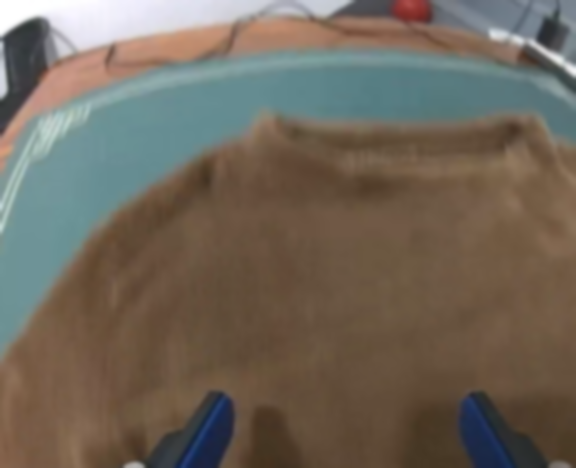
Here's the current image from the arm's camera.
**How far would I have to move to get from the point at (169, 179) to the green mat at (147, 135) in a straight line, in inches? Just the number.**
3.8

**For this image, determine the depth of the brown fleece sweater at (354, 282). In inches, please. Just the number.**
7.0

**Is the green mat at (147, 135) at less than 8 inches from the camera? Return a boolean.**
false

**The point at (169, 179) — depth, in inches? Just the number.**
8.5

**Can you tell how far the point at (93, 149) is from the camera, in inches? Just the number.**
11.1

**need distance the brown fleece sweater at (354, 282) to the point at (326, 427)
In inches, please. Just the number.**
2.9

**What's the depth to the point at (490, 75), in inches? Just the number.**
15.3

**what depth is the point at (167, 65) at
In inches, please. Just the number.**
15.1

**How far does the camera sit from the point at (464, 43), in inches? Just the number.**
18.5

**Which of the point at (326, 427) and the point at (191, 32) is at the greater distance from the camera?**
point at (191, 32)

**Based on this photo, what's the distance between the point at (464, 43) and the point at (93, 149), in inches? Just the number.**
20.7

